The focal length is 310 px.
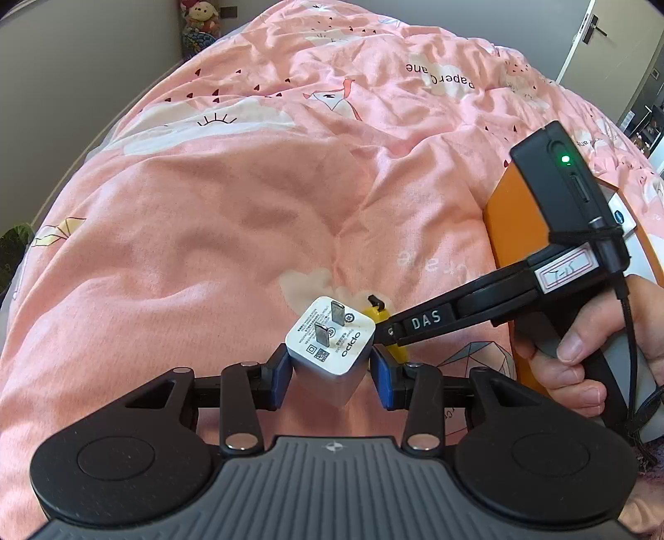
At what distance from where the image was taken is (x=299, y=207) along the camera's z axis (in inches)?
11.34

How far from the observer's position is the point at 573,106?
73.4cm

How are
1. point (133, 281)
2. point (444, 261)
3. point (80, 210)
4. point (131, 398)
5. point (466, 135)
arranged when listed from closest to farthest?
point (131, 398)
point (133, 281)
point (80, 210)
point (444, 261)
point (466, 135)

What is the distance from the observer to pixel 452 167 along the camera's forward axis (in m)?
0.35

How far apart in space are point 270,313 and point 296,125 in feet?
0.78

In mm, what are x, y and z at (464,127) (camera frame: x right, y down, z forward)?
(200, -230, 404)

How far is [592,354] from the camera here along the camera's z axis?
120mm

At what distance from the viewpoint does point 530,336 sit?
0.489 ft

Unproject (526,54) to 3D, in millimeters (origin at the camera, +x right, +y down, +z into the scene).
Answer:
(1298, -1505, 1365)

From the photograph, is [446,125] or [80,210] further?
[446,125]

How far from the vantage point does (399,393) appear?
0.326 feet

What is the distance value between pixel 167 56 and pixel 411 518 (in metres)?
2.19

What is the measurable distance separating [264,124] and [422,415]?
0.32 m

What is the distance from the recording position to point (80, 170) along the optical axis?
22.6cm

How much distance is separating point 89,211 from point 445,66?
687mm

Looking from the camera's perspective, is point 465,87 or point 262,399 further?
point 465,87

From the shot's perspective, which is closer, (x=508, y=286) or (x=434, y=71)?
(x=508, y=286)

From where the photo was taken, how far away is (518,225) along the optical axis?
11.63 inches

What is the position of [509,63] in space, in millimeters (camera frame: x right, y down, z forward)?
(556, -677, 684)

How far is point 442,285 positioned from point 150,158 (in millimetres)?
290

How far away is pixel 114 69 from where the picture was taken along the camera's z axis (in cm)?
96.9

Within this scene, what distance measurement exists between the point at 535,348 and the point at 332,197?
23.9 centimetres

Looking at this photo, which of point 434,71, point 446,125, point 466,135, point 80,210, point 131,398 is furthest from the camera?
point 434,71
